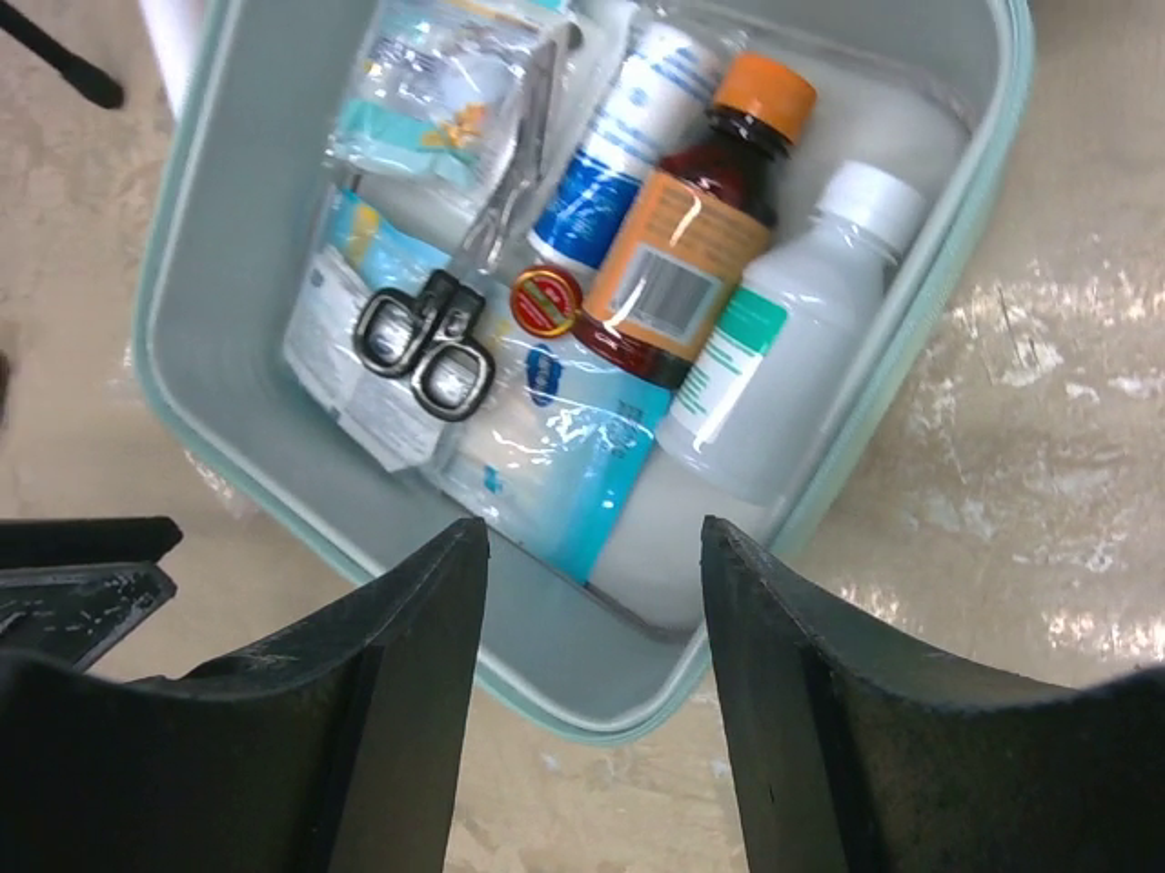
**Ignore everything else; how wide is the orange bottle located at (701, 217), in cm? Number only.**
4

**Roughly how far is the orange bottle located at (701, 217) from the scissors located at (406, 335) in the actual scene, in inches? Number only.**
5

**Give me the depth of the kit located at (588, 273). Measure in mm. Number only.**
247

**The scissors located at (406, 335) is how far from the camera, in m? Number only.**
0.27

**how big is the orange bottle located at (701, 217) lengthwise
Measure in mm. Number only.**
100

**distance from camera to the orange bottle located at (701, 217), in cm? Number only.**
21

